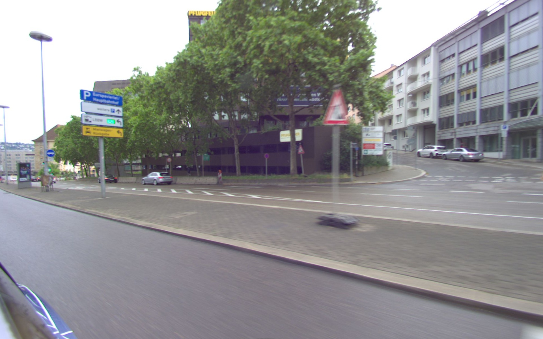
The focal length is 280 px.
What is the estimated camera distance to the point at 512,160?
2871cm

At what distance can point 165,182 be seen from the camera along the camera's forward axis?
29839 millimetres

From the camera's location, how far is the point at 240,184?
27.2 metres

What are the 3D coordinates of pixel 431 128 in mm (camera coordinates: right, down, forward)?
(27829, -6504, 47648)

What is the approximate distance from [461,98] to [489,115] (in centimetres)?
537

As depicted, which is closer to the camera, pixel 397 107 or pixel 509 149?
pixel 509 149

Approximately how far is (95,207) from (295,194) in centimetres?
961

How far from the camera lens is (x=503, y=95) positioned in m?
31.4

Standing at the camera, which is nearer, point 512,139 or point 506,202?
point 506,202

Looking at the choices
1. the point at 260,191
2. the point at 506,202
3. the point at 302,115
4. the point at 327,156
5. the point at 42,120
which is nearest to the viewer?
the point at 506,202

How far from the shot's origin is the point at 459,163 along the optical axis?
28608 mm

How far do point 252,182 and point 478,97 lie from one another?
3010 centimetres

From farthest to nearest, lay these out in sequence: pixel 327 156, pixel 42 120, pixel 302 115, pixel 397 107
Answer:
pixel 397 107 → pixel 302 115 → pixel 327 156 → pixel 42 120

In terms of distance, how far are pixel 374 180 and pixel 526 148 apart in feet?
71.5

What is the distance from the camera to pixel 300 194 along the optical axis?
1550 centimetres

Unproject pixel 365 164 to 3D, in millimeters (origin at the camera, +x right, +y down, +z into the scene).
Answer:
(9289, -349, 26620)

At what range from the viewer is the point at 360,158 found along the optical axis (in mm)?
30311

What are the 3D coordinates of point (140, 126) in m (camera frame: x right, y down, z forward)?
(-14.22, -4.55, 31.64)

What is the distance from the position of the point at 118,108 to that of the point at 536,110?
1625 inches

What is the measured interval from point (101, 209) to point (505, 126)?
1423 inches

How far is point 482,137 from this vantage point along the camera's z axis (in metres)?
34.7

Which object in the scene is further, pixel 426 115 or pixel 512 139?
pixel 426 115

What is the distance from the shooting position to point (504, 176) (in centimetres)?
1899
